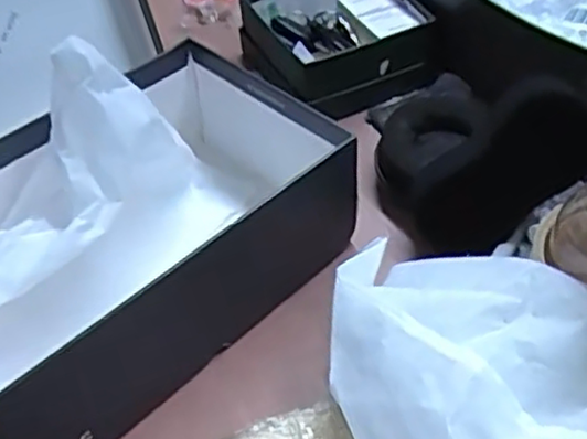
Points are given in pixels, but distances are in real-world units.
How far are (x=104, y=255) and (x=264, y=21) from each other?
25.8cm

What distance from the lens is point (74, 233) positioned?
0.412 m

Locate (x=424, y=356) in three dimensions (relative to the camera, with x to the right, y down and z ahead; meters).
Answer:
(0.059, 0.062, 0.343)

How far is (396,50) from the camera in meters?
0.592

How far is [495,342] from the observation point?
350 millimetres

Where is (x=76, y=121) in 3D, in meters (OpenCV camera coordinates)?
(-0.117, -0.052, 0.430)

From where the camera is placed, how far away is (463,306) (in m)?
0.366

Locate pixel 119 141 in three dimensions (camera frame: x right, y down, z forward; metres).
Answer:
(-0.094, -0.042, 0.430)

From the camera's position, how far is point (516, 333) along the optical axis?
1.169ft

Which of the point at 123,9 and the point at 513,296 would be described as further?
the point at 123,9

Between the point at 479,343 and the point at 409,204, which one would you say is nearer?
the point at 479,343

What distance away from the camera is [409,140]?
1.774ft

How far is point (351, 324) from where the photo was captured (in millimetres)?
376

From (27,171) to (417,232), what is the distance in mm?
247

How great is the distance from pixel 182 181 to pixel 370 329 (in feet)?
0.721

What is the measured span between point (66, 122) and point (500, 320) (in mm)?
257

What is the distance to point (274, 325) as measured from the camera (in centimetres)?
46.7

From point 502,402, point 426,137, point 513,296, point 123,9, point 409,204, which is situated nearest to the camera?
point 502,402

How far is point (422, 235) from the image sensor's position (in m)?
0.507

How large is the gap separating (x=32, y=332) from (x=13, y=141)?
0.112 metres

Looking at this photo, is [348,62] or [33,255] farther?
[348,62]

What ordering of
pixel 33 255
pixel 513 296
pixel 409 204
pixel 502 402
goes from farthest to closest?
pixel 409 204, pixel 33 255, pixel 513 296, pixel 502 402

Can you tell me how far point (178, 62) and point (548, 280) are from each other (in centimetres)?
29.0
